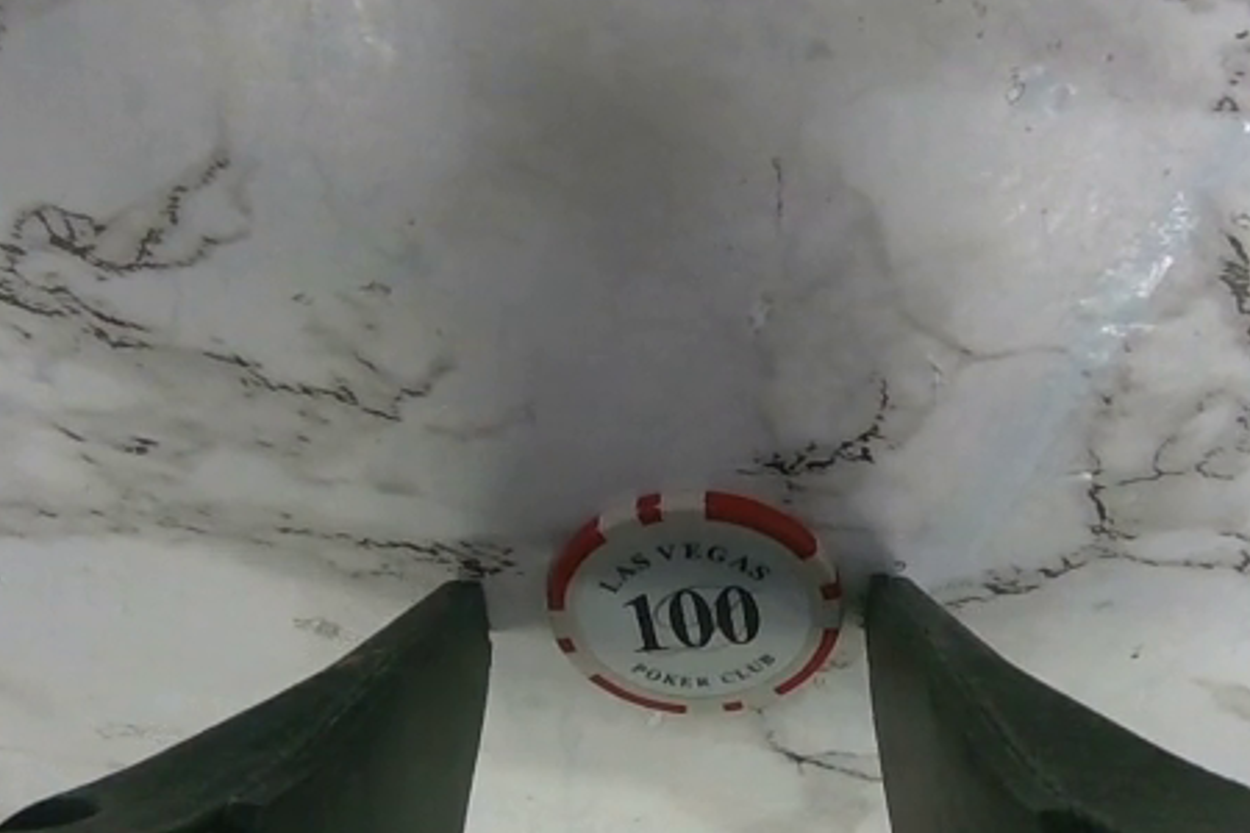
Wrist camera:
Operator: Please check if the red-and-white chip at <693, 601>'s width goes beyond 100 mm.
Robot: No
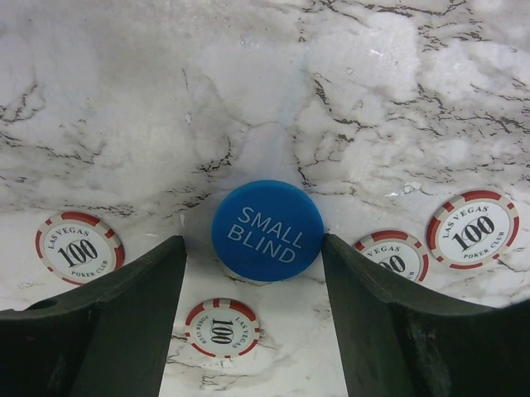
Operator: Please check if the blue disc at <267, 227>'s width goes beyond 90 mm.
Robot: No
